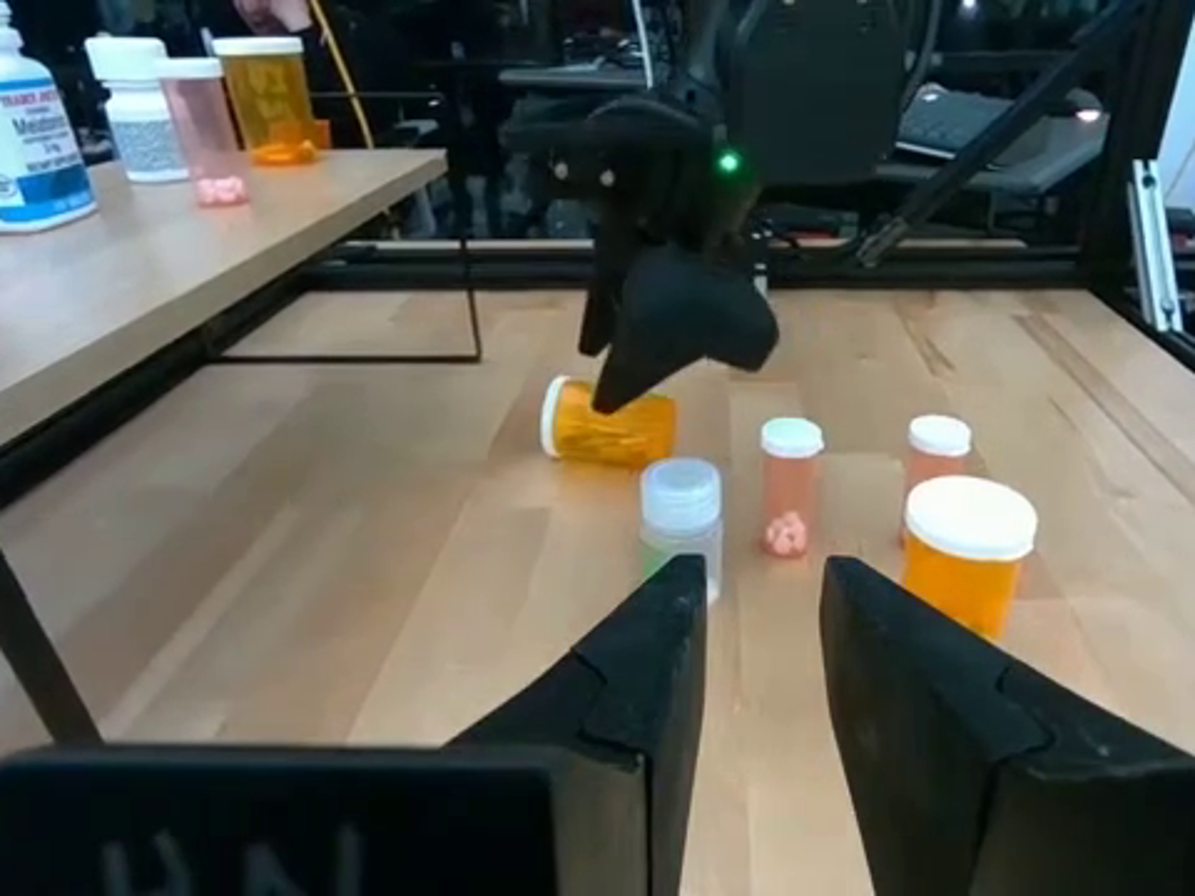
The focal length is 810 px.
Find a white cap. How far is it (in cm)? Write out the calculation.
Location: (972, 518)
Edges: (906, 507), (1036, 529)
Size in the image = sqrt((1036 - 906)^2 + (529 - 507)^2) = 132 px
Physical size: about 4.4 cm
Distance = focal length * physical size / size in the image = 810 * 4.4 / 132 = 27.0 cm
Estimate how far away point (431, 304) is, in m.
0.66
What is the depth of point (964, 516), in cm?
28.3
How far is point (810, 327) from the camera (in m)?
0.61
